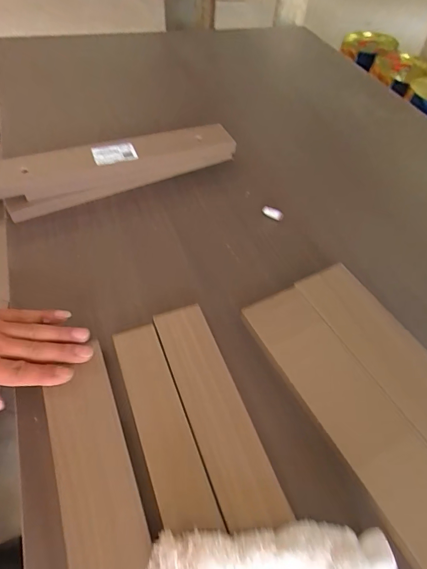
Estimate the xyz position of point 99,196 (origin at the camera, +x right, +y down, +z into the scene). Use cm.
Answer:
(-17.1, -13.1, 53.1)

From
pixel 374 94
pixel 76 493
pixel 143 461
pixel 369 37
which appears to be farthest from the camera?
pixel 369 37

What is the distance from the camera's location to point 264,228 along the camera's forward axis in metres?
0.534

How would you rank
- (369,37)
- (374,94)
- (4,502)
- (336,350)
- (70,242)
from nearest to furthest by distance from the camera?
(336,350) → (70,242) → (374,94) → (4,502) → (369,37)

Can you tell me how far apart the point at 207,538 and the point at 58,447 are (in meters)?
0.150

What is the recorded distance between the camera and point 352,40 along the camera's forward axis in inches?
71.51

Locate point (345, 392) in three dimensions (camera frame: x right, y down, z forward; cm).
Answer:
(13.6, 11.2, 36.8)

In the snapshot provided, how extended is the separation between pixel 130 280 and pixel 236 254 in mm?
150

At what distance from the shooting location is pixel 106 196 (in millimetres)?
537

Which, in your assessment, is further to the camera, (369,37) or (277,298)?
(369,37)

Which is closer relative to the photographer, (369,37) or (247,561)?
(247,561)

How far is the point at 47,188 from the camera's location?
0.494 metres

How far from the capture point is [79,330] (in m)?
0.358

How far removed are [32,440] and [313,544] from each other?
0.257 m

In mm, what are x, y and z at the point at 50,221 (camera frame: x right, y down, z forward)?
(-230, -90, 503)

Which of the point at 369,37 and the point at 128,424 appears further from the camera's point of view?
the point at 369,37

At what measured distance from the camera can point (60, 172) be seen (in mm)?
496

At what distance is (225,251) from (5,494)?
861 millimetres

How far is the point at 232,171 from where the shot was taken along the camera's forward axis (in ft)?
2.082

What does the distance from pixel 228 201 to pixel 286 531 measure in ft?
1.456

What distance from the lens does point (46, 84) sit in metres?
0.955

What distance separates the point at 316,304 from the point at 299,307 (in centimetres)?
2.3

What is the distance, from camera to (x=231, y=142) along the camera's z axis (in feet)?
1.884
